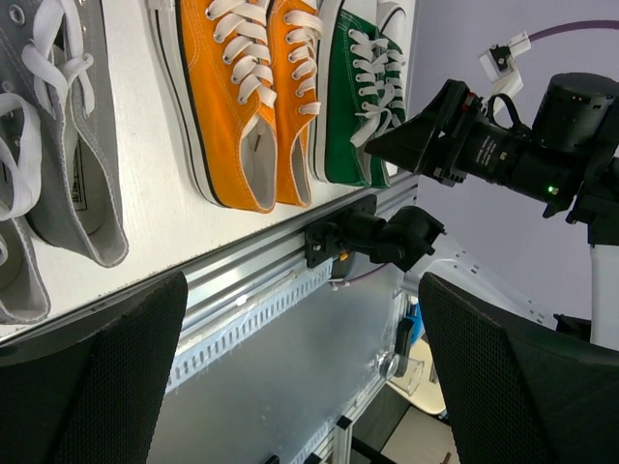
### Of the orange sneaker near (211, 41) and the green shoe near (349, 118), how many sit further right in the photo than the green shoe: none or one?
none

### Should a rope on the orange sneaker be pulled leftwards to centre it in the frame?
no

### Judging sizes from this photo as if everything were the same distance away, would you overestimate or underestimate the size of the orange sneaker relative to the green shoe?
overestimate

